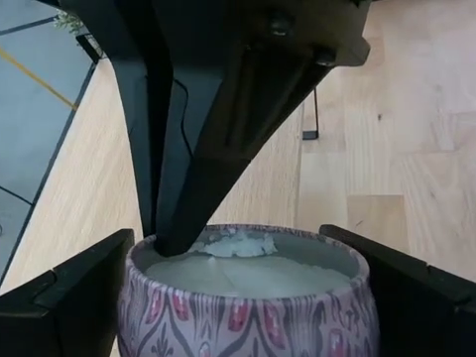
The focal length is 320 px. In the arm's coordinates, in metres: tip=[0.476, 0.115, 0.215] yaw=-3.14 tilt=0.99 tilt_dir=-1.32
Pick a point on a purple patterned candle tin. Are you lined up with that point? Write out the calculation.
Purple patterned candle tin: pixel (251, 289)
Going straight down, the gripper lands at: (223, 237)
Gap right in the image ≈ 0.010 m
Gap up in the image ≈ -0.021 m
Image right, in the arm's axes = (cos(yaw), sin(yaw)) = (cos(-3.14), sin(-3.14)) = (-1.000, -0.002)
Image up, in the arm's axes = (-sin(yaw), cos(yaw)) = (0.002, -1.000)
Move = gap right × image right + gap up × image up = 0.010 × (-1.000, -0.002) + (-0.021) × (0.002, -1.000) = (-0.010, 0.021) m
Goal = tip + move = (0.476, 0.115) + (-0.010, 0.021) = (0.466, 0.136) m
Length of the move = √((-0.010)² + 0.021²) = 0.023 m
Lined up (within 0.02 m)? 0.023 ≥ 0.02, so no
